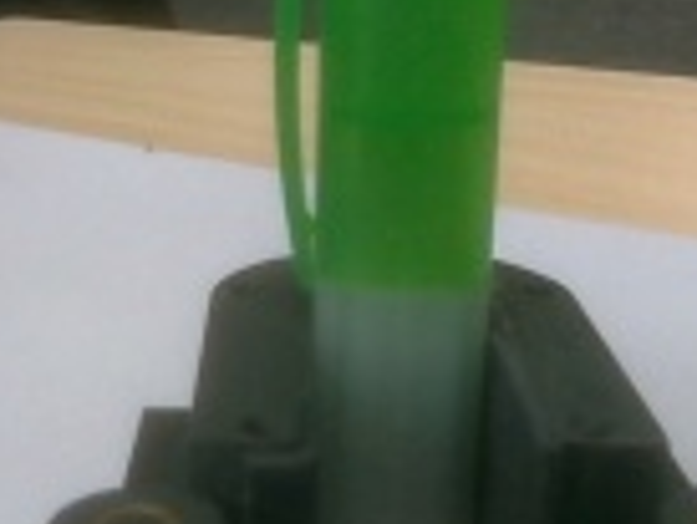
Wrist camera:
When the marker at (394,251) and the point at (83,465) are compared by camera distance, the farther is the point at (83,465).
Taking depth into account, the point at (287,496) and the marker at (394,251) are 2cm apart.
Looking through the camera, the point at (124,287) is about 33cm away.
